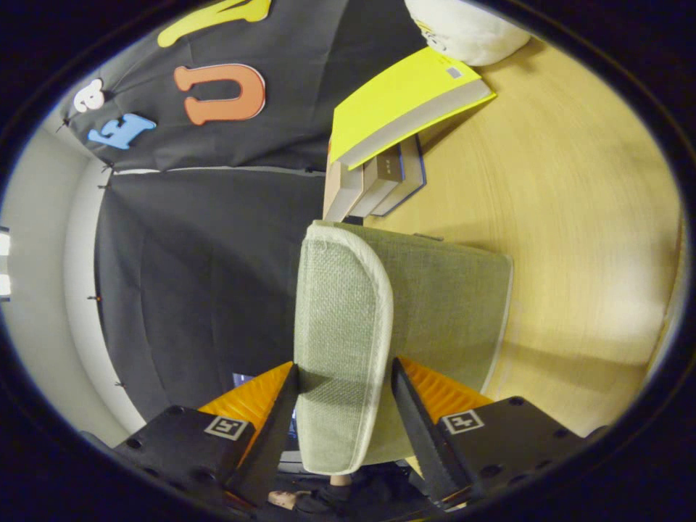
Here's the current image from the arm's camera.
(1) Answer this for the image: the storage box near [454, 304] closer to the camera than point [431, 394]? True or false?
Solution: False
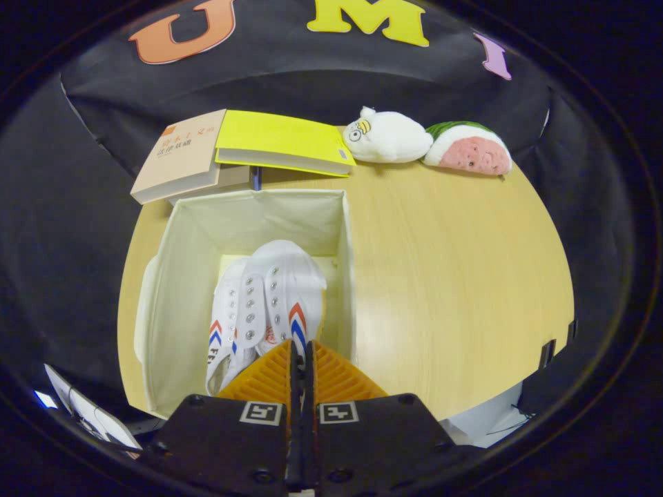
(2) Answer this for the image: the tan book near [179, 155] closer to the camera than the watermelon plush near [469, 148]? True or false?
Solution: True
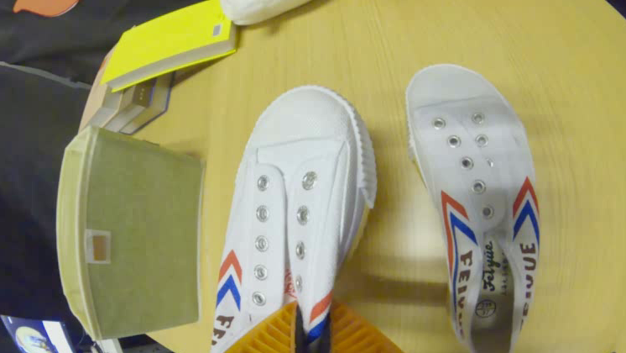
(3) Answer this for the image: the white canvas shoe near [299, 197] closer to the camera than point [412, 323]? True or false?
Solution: True
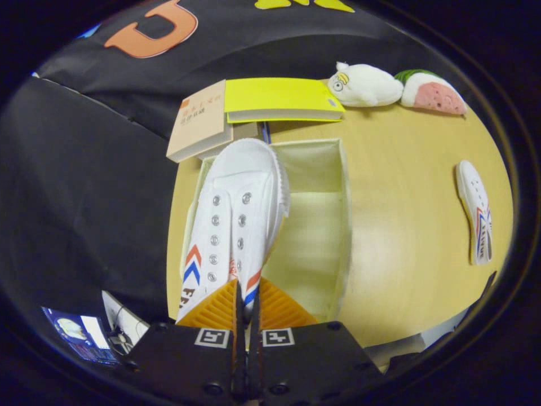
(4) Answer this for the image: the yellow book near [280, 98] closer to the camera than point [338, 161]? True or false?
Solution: False
